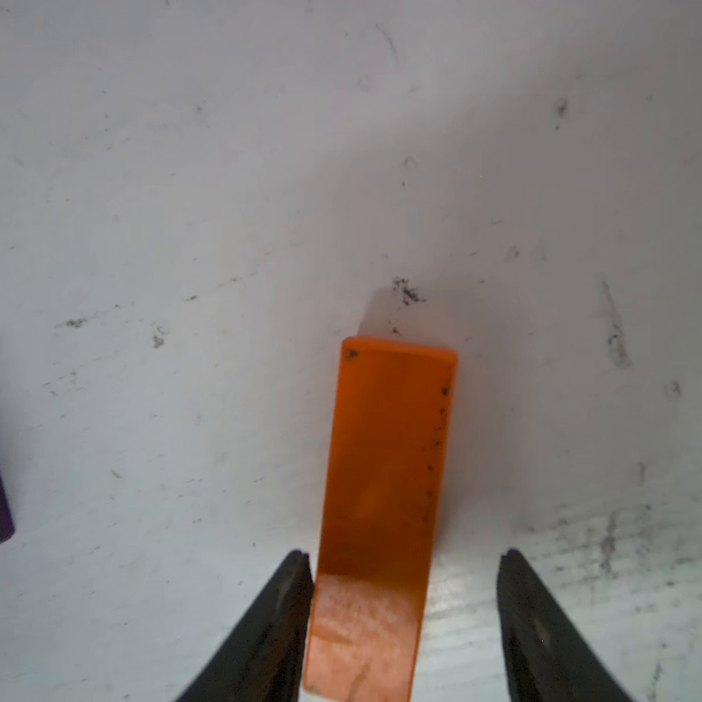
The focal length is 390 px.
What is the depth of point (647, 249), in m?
0.100
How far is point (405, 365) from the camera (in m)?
0.096
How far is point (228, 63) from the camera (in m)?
0.111
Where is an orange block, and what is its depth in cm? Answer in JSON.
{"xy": [393, 378], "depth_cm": 9.7}
